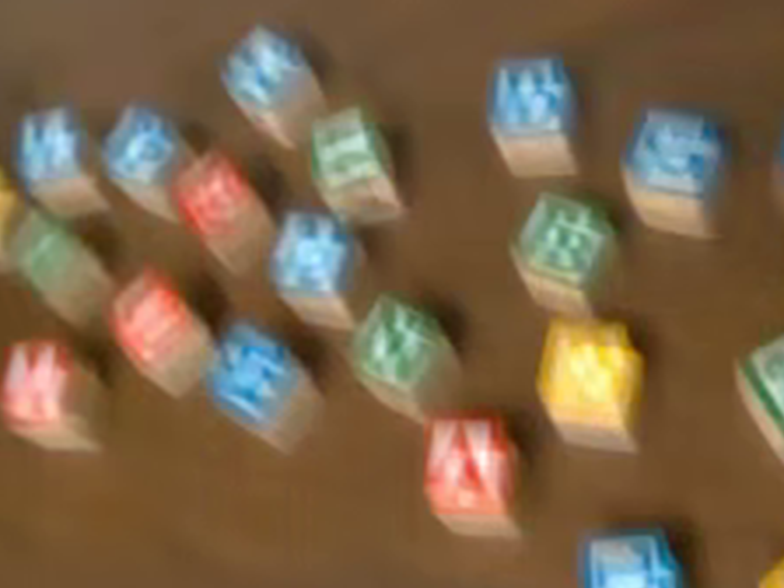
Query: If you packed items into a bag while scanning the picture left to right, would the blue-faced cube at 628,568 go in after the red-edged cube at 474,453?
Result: Yes.
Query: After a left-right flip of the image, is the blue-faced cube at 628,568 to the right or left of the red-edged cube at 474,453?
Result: Left.
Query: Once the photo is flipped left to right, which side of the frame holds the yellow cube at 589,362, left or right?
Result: Left.
